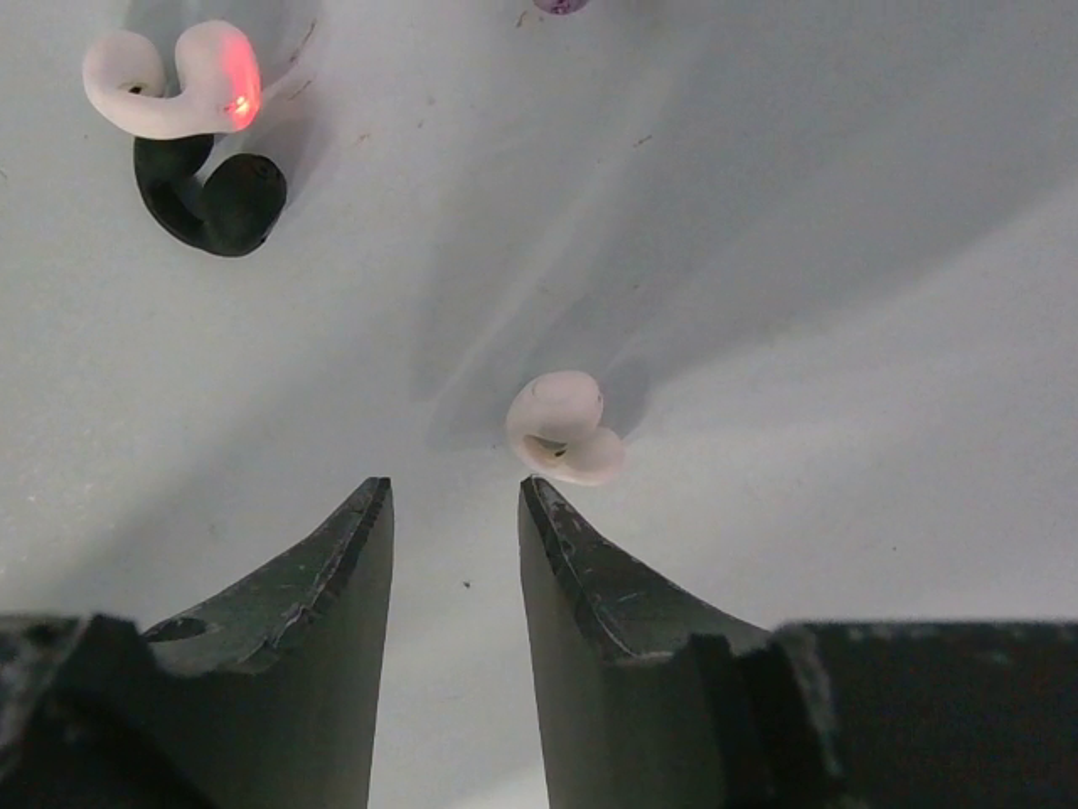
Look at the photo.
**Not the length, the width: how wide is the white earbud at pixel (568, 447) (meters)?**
Probably around 0.020 meters.

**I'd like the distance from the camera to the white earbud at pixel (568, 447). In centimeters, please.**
Roughly 16.0 centimeters.

